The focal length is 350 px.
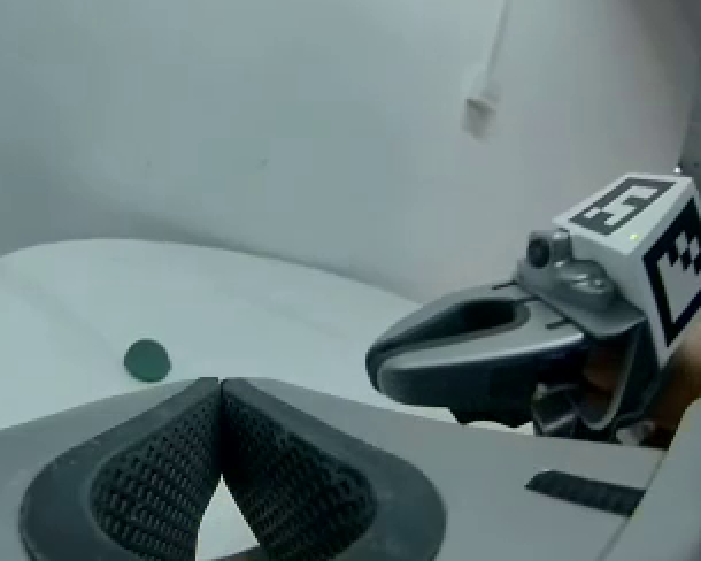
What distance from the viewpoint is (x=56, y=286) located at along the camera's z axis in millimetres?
373

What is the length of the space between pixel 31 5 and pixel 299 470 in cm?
83.3

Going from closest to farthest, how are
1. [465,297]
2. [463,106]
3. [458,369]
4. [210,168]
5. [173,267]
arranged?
[458,369] < [465,297] < [173,267] < [210,168] < [463,106]

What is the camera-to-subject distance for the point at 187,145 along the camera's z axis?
0.63 metres

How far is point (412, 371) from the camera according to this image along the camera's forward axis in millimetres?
177

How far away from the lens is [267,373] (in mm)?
478

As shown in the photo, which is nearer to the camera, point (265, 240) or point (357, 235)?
point (265, 240)

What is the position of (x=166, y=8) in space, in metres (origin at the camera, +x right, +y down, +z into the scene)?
(-0.318, -0.533, 0.478)

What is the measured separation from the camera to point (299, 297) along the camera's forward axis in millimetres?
739

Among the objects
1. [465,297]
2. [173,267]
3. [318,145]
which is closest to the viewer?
[465,297]

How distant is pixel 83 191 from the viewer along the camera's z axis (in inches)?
22.21

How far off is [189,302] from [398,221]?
0.64 m

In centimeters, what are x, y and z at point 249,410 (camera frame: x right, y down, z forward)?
(-2.7, 3.9, 9.9)

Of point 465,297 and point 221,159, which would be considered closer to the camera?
point 465,297

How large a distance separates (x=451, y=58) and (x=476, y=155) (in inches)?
11.24

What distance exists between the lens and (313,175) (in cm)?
80.8

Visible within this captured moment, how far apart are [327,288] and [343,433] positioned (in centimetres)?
77.6

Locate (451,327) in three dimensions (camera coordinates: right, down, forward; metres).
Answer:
(0.064, 0.030, 0.237)

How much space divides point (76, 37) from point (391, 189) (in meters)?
0.83

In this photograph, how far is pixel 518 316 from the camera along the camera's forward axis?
20.6cm

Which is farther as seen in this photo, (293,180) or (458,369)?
(293,180)

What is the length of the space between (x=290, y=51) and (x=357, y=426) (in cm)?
77.0

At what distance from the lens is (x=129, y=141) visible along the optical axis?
22.31 inches
